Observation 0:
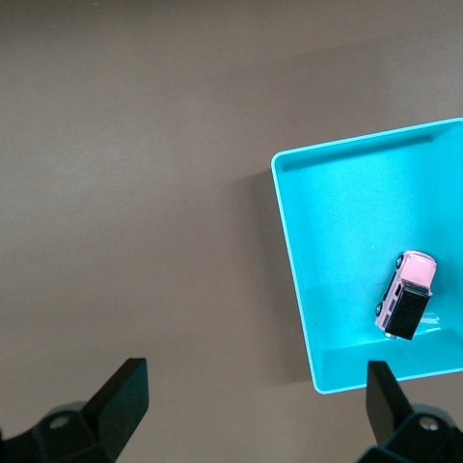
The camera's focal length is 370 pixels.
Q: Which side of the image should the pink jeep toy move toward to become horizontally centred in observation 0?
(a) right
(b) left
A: (b) left
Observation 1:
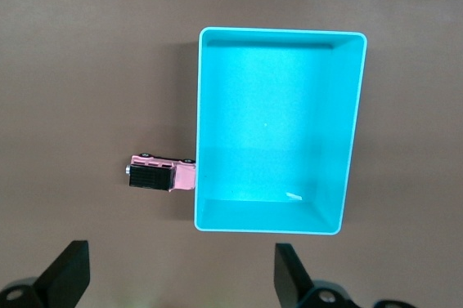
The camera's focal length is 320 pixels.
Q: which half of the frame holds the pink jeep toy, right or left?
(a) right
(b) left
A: (b) left
